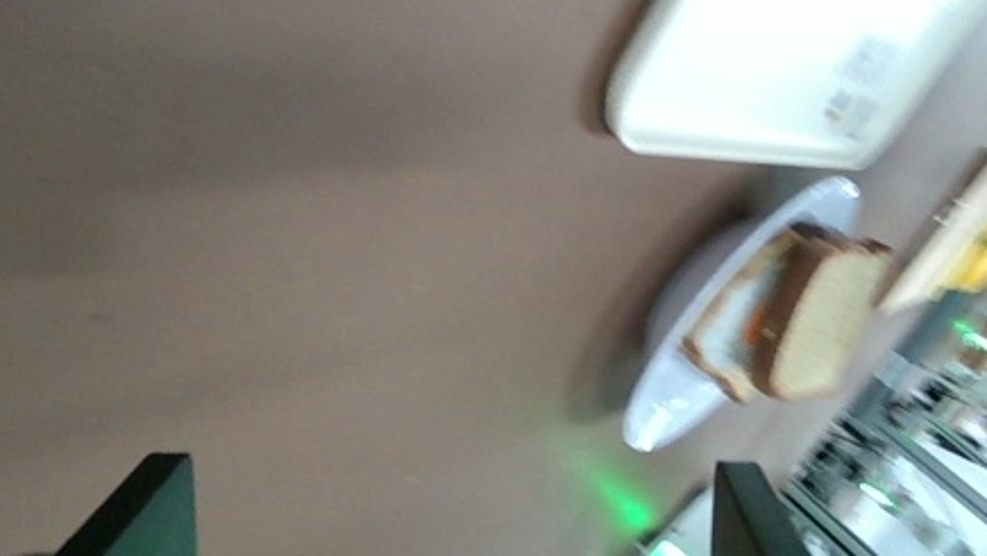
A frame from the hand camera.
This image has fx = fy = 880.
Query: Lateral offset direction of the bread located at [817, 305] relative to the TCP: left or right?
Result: right
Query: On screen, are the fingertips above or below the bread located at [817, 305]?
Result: below
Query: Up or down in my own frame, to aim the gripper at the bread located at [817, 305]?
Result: down
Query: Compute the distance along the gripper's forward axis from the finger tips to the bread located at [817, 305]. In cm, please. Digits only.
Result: 38.7
